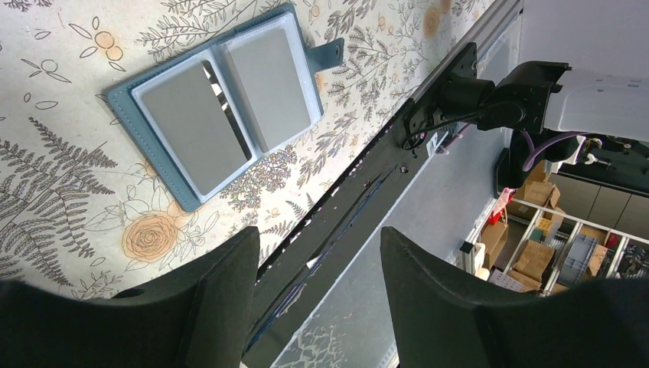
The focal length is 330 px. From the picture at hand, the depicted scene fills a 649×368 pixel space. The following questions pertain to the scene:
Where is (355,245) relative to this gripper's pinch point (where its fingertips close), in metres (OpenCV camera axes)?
(0.042, 0.061, 0.303)

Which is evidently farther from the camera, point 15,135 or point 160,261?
point 160,261

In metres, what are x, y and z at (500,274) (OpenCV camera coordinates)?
(1.941, 0.959, 3.628)

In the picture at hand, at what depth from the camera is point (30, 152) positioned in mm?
180

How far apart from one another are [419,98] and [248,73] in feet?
0.928

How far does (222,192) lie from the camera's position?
0.910 feet

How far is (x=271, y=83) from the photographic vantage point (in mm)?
260

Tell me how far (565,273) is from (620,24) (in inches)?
140.61

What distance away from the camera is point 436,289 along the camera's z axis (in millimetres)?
78

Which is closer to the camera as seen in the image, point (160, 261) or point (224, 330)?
point (224, 330)

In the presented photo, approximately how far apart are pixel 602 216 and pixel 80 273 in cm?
507.2

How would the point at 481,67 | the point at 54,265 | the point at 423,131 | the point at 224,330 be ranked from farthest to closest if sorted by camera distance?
the point at 481,67, the point at 423,131, the point at 54,265, the point at 224,330

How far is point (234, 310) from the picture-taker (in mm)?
105

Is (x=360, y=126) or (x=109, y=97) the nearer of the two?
(x=109, y=97)

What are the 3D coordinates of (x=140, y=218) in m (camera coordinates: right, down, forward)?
(-0.133, 0.022, 0.234)

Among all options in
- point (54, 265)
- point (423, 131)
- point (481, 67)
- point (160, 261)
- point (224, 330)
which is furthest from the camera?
point (481, 67)

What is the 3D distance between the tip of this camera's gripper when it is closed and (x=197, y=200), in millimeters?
144

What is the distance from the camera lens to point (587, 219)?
3950mm

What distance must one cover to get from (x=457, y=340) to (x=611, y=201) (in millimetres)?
5236

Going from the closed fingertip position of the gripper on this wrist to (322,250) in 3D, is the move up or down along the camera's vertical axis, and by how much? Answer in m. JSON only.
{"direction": "down", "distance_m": 0.058}

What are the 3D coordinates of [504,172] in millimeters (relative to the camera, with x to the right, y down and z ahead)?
(455, -39, 834)

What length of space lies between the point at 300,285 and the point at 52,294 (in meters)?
0.367

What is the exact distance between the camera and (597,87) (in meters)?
0.347

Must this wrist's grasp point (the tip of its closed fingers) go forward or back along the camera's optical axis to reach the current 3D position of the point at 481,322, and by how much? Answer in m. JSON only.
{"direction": "back", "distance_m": 0.094}

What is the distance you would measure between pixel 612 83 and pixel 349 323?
1.485 feet

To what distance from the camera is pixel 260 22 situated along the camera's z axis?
248 mm

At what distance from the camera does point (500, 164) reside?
81.3cm
